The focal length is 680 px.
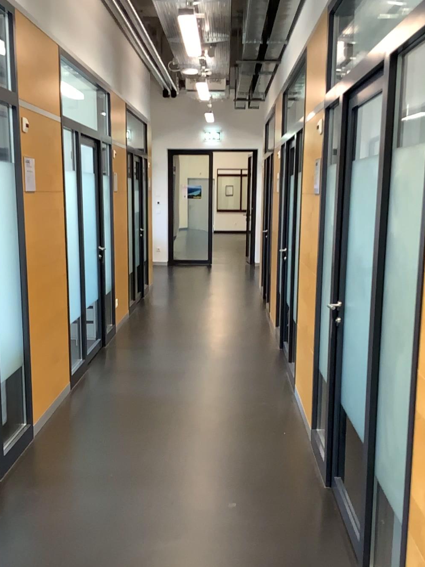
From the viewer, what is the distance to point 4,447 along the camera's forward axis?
3976mm

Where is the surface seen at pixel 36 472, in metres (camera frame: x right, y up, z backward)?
(-1.00, -1.07, -3.77)

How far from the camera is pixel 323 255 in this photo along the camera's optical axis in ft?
13.2

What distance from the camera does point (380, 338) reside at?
236cm

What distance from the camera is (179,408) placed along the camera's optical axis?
4.91m

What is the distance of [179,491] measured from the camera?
355 cm

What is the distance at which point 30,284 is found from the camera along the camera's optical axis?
4.24 meters

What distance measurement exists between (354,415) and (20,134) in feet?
8.44

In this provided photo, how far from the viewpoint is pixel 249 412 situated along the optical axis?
15.9 ft

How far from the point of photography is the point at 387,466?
225cm

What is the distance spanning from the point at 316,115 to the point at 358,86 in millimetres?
1405

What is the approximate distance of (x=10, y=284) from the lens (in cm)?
414

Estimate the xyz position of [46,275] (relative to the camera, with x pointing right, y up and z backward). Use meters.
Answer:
(-1.11, 0.06, -4.48)

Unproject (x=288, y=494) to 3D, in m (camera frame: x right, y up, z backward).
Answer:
(0.40, -1.12, -3.54)

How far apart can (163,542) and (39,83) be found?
2.95 meters
